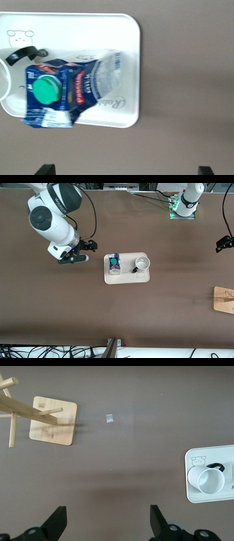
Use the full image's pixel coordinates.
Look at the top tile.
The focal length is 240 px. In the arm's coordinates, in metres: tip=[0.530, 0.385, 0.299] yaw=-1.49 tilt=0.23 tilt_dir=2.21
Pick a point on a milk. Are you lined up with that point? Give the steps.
Milk: at (66, 93)
Going straight down, the gripper lands at: (169, 79)
Gap right in the picture ≈ -0.101 m
Gap up in the picture ≈ 0.021 m, after correcting for the viewing angle (in raw pixels, the point is below the landing spot)
Picture right, in the arm's axes = (cos(yaw), sin(yaw)) = (cos(-1.49), sin(-1.49)) = (0.081, -0.997)
Picture up, in the arm's axes = (-sin(yaw), cos(yaw)) = (0.997, 0.081)
Move = gap right * picture right + gap up * picture up = -0.101 * (0.081, -0.997) + 0.021 * (0.997, 0.081) = (0.013, 0.102) m
Target = tip + move = (0.530, 0.385) + (0.013, 0.102) = (0.543, 0.487) m
Length of the move = sqrt(0.013^2 + 0.102^2) = 0.103 m
Lined up (within 0.02 m)? 0.103 >= 0.02, so no
